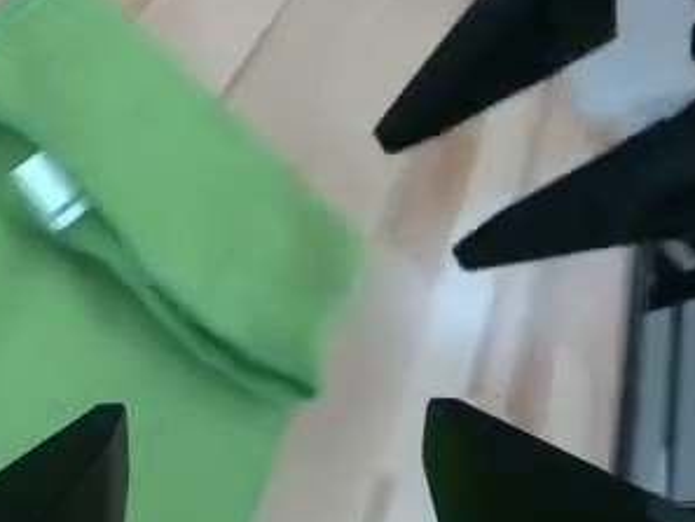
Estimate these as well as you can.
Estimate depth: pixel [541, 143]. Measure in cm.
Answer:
49.2 centimeters
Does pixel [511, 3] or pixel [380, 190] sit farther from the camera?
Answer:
pixel [380, 190]
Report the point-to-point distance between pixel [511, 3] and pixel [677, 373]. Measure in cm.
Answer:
260.4 centimeters
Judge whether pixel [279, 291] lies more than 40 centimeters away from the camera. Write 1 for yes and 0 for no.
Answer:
0
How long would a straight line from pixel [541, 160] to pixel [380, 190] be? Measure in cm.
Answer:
16.3 centimeters
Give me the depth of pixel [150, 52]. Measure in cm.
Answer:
28.5 centimeters
